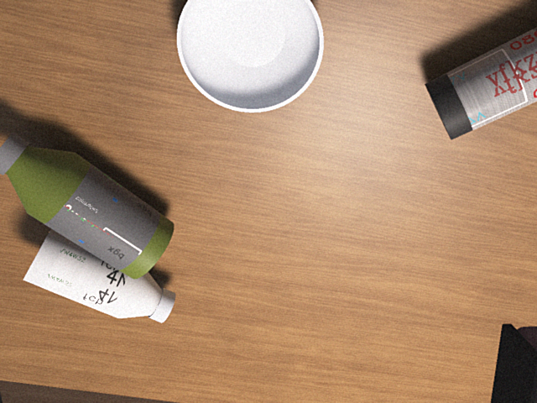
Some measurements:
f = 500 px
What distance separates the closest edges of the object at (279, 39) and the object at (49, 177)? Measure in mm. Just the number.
108
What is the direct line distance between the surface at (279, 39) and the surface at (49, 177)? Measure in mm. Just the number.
190
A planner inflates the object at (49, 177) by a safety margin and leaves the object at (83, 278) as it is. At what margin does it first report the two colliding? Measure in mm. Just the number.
9
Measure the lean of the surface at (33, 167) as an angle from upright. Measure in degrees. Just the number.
35
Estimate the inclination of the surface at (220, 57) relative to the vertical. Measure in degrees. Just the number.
66
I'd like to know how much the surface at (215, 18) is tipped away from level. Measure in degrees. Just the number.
24
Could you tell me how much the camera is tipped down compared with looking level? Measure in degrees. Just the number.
52
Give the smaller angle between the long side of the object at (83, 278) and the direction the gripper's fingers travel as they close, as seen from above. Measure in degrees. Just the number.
34
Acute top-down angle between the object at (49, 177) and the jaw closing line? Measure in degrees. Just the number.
46
